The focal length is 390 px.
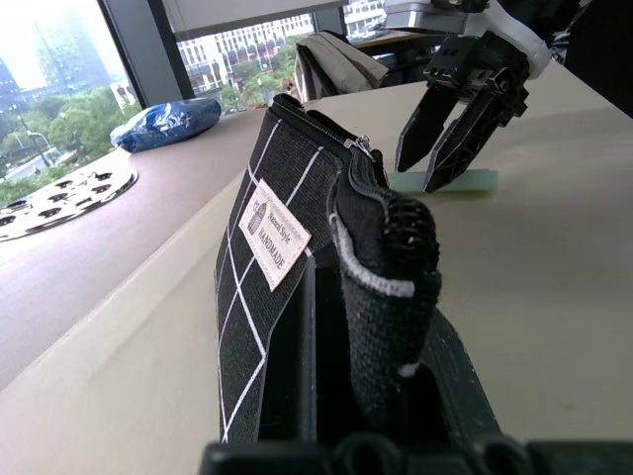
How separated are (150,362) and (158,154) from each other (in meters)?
0.468

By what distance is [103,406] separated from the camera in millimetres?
176

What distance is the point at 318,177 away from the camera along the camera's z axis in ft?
0.424

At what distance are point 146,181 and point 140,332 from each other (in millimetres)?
322

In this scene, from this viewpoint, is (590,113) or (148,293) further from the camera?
(590,113)

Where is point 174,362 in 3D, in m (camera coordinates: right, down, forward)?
(-0.069, 0.060, 0.192)

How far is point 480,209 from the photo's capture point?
25.6cm

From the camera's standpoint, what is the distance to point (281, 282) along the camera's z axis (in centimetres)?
13.4

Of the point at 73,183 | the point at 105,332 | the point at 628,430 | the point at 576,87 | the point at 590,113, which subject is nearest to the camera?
the point at 628,430

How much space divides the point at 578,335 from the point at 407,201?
0.140 meters

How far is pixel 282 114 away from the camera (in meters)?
0.168

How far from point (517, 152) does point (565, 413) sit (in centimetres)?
24.3

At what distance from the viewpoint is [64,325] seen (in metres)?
0.242

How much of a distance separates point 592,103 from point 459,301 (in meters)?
0.329

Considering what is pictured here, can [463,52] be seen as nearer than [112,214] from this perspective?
Yes

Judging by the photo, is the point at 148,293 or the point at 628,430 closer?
the point at 628,430

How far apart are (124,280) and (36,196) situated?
367mm

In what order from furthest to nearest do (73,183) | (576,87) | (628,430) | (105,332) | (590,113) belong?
(73,183) > (576,87) > (590,113) > (105,332) > (628,430)

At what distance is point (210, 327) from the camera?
0.690 feet

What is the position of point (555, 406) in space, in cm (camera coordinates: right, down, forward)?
(8.5, 5.8, 13.5)

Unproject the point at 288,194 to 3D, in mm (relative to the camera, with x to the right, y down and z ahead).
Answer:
(-10, -18, 146)

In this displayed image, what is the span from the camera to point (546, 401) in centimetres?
13.7

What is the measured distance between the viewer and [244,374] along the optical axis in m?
0.139
